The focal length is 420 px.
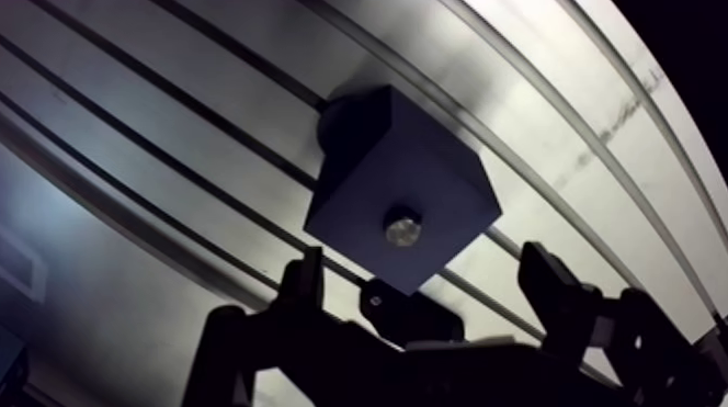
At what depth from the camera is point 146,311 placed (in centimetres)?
35.3

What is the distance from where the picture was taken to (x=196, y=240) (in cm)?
32.1

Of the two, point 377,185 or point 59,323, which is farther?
point 59,323

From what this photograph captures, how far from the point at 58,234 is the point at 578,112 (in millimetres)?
433

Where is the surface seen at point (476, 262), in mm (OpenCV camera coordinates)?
(86, 45, 314)

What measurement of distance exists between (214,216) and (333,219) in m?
0.133

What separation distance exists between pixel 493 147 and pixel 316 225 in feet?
0.435

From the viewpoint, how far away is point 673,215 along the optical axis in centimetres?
28.0

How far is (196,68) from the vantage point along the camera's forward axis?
0.802 feet

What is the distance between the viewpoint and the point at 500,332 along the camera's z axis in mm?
356

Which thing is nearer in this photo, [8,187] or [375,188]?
[375,188]

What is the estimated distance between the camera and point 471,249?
0.307 m

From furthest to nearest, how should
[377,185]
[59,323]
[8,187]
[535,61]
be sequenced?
[59,323]
[8,187]
[535,61]
[377,185]

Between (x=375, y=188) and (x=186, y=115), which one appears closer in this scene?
(x=375, y=188)

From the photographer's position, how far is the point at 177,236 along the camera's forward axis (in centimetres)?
31.9

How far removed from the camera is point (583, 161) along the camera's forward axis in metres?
0.264

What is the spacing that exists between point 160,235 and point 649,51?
1.287 feet

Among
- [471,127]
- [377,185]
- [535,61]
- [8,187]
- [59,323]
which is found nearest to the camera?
[377,185]

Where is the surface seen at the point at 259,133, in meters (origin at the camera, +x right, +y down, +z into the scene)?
(-0.068, -0.046, 0.267)

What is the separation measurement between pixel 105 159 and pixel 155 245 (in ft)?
0.271

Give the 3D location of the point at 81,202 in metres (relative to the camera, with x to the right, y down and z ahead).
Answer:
(-0.233, -0.001, 0.292)

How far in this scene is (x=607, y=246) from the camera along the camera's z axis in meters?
0.308

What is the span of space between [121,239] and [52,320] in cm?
21.5
